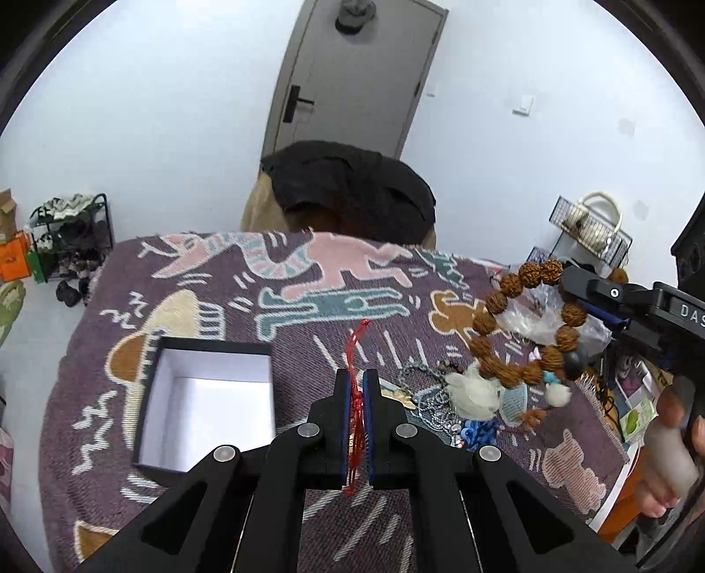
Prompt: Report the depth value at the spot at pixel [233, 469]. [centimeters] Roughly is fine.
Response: 6

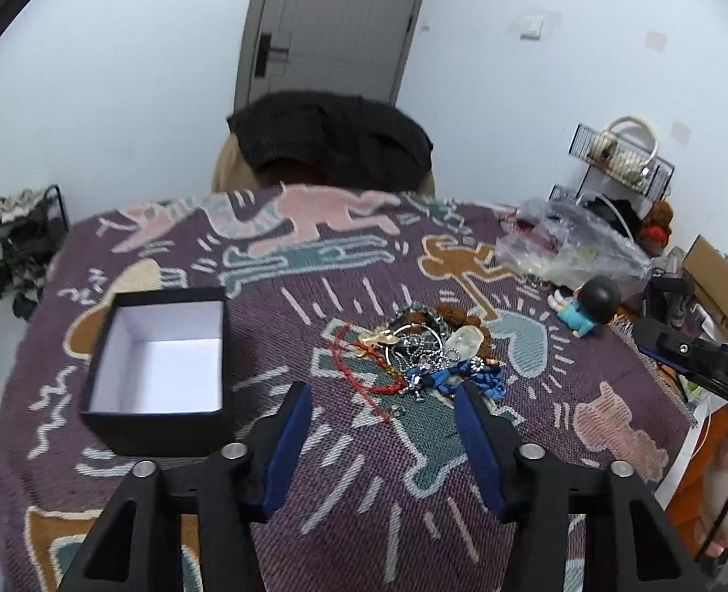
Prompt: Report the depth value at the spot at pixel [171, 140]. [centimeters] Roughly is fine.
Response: 126

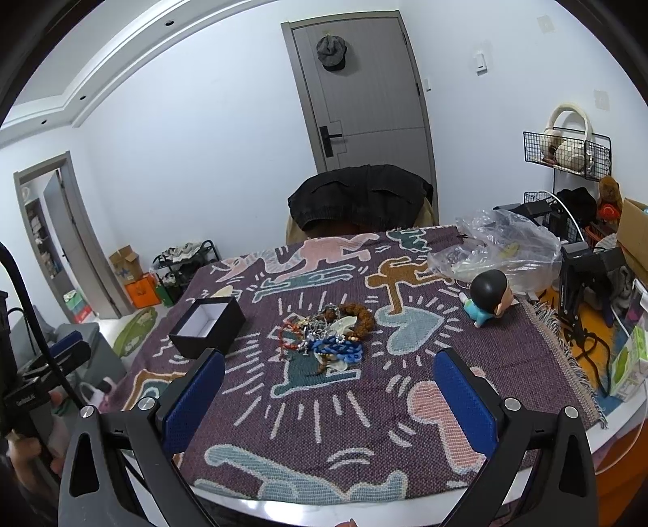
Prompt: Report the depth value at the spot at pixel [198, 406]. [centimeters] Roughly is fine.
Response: 8

